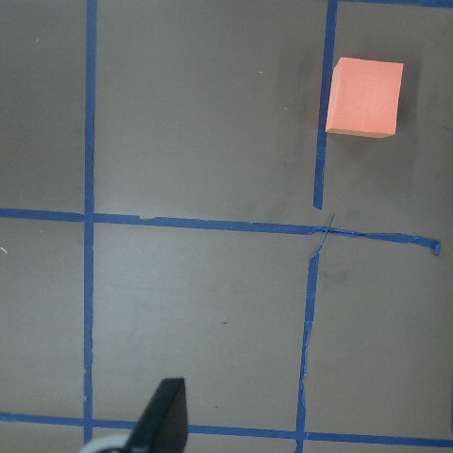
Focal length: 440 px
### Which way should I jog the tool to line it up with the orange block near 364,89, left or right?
Right

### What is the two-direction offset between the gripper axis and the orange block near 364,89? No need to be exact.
Right 6 centimetres / up 16 centimetres

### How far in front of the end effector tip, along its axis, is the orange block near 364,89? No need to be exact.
25 centimetres

